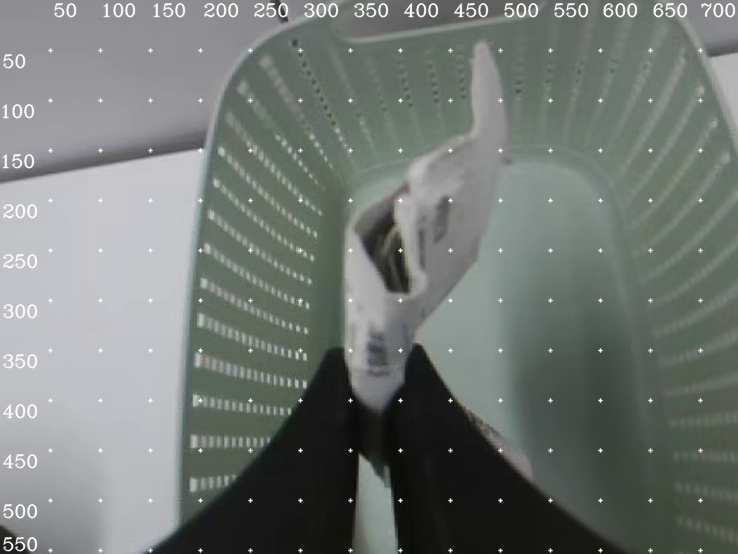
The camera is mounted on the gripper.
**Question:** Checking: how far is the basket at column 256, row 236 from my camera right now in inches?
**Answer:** The depth is 8.9 in.

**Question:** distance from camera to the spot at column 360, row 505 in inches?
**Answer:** That's 9.4 in.

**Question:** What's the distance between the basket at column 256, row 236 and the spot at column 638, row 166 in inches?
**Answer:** approx 5.6 in

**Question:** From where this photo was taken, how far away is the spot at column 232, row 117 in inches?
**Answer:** Maybe 8.3 in.

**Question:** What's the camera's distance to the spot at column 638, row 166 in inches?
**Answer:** It's about 9.2 in away.

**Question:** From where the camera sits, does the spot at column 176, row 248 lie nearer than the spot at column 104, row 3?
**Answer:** nope

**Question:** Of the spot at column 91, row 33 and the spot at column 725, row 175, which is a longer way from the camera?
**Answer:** It's the spot at column 91, row 33.

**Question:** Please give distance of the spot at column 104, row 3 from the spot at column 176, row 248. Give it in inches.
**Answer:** The distance is about 4.0 in.

